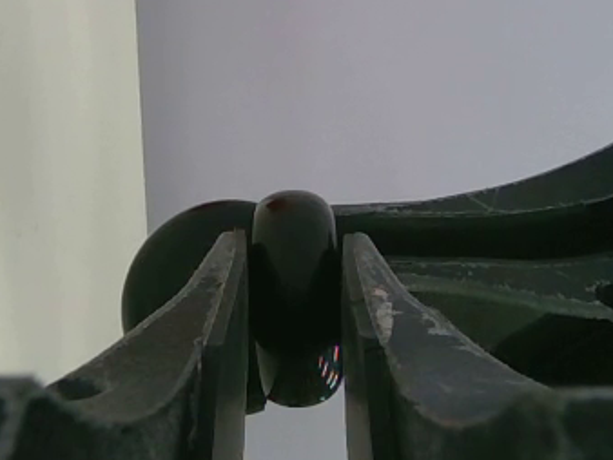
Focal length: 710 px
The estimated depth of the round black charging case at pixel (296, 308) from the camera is 13.6 cm.
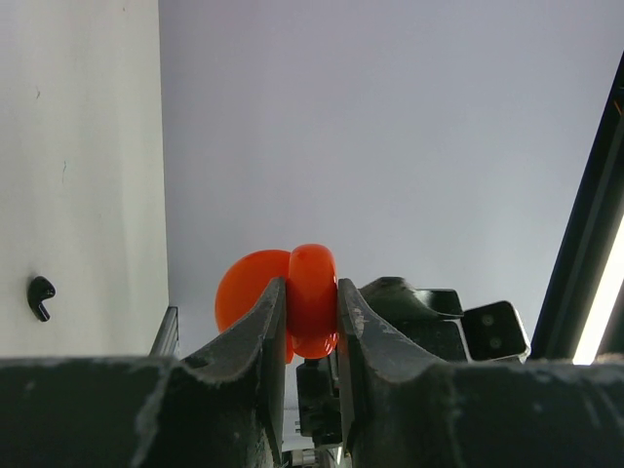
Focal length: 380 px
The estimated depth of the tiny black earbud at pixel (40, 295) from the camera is 24.1 cm.
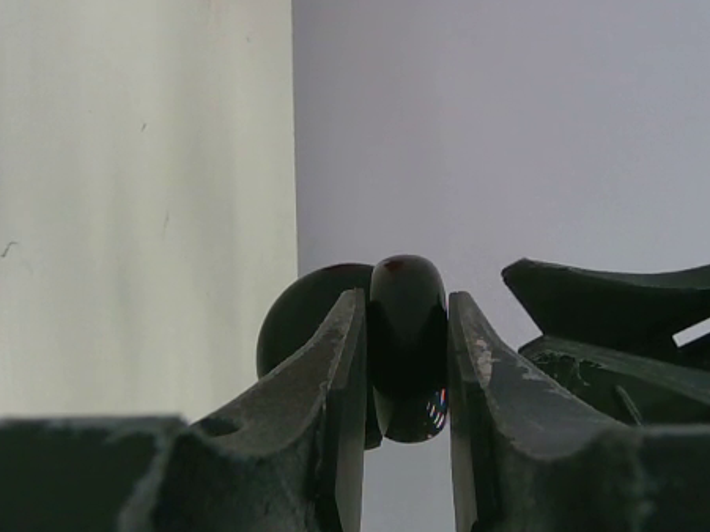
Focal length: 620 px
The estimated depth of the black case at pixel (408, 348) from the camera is 13.5 cm.
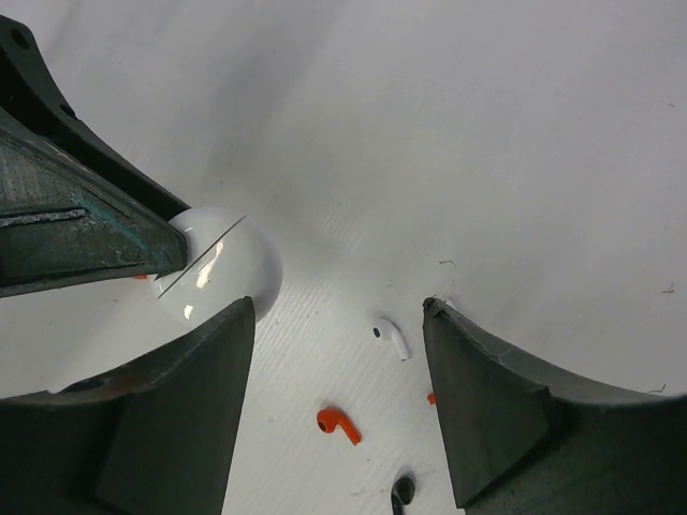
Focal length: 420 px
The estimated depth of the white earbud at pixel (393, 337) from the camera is 26.7 cm.
